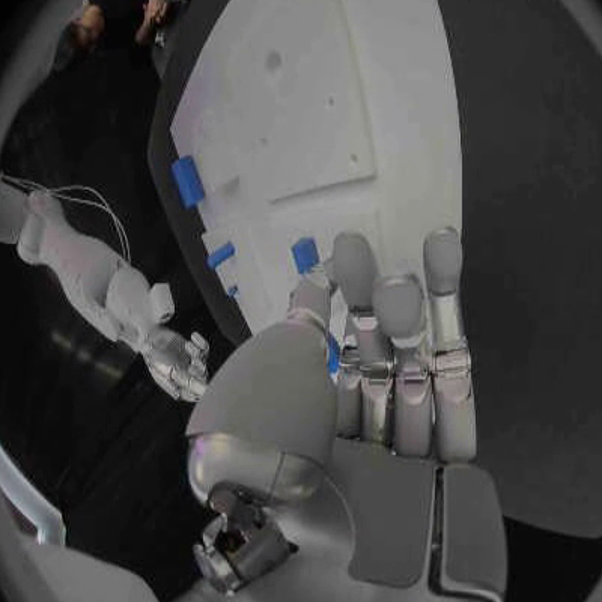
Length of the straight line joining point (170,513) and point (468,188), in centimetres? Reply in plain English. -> It's about 126.7 cm.
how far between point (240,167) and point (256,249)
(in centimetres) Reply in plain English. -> Roughly 8.0 cm.
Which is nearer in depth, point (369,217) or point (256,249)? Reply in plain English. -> Point (369,217) is closer to the camera.
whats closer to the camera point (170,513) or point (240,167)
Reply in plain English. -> It's point (240,167).
